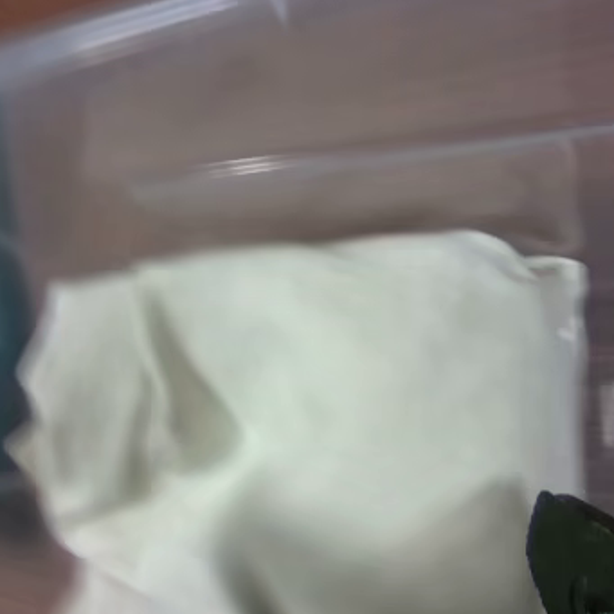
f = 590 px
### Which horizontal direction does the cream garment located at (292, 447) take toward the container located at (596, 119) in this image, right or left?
right

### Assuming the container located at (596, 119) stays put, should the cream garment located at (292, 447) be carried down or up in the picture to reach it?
up

